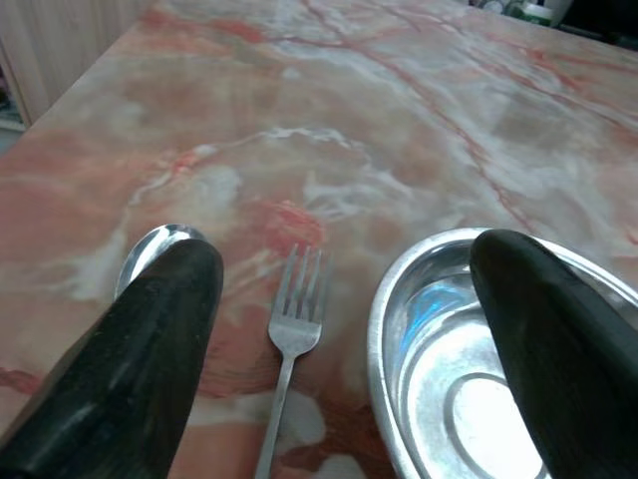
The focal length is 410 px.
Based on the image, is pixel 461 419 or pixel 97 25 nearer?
pixel 461 419

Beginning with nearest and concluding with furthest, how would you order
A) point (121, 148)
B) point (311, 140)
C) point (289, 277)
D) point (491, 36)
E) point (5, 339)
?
point (5, 339) → point (289, 277) → point (121, 148) → point (311, 140) → point (491, 36)

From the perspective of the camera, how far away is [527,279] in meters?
0.079

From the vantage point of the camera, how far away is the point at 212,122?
0.271 meters

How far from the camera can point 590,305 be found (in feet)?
0.220

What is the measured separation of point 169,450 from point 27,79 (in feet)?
3.615

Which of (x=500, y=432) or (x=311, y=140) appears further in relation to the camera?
(x=311, y=140)

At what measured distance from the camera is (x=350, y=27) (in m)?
0.464

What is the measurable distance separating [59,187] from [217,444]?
0.152m

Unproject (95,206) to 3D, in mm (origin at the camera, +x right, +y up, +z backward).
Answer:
(-113, 16, -199)

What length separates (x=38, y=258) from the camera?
17.2cm

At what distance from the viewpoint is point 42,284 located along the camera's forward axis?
164mm

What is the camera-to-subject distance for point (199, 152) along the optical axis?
246mm

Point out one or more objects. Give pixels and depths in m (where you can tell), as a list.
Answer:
- fork (294, 328): 0.172 m
- spoon (150, 251)

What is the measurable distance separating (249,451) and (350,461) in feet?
0.118

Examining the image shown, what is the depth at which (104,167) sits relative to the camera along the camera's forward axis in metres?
0.219

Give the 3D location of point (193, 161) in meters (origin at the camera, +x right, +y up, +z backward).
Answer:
(-0.077, 0.046, -0.239)

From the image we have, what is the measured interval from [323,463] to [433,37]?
51.9cm
